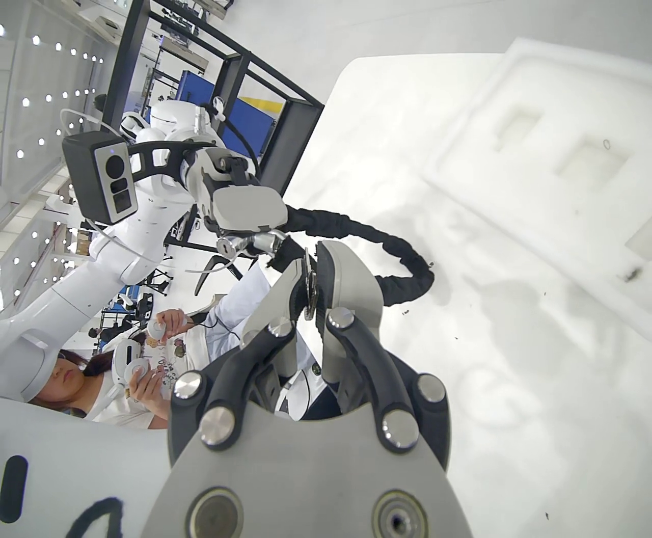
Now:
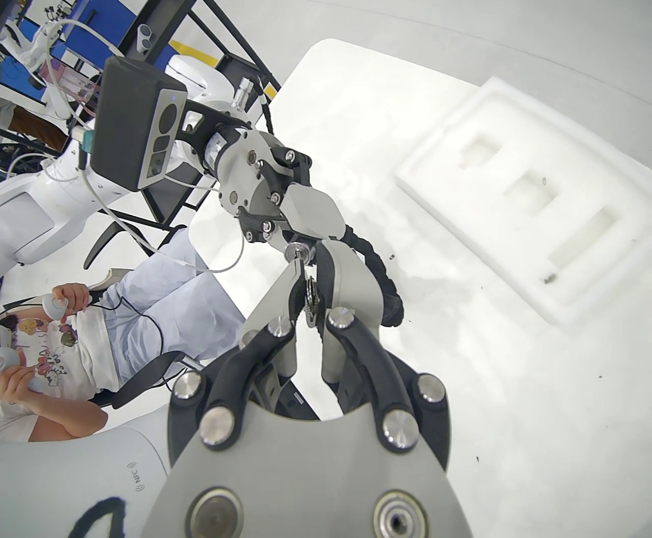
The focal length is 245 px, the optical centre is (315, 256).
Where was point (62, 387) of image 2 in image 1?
[174, 390]
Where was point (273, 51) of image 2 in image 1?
[332, 82]
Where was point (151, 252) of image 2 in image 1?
[239, 279]
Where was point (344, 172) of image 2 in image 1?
[376, 183]
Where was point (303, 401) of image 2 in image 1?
hidden
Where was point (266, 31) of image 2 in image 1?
[324, 67]
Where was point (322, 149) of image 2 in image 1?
[356, 165]
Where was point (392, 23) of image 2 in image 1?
[442, 15]
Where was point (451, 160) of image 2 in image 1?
[482, 145]
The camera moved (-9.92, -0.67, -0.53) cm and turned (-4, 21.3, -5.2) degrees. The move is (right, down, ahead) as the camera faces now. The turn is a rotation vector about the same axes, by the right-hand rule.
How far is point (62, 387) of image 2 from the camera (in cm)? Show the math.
In image 1: (174, 390)
Lens distortion: too large to triangulate
Depth ~ 58.3 cm
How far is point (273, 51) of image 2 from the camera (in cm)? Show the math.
In image 1: (332, 82)
Lens distortion: too large to triangulate
Depth ~ 158.3 cm
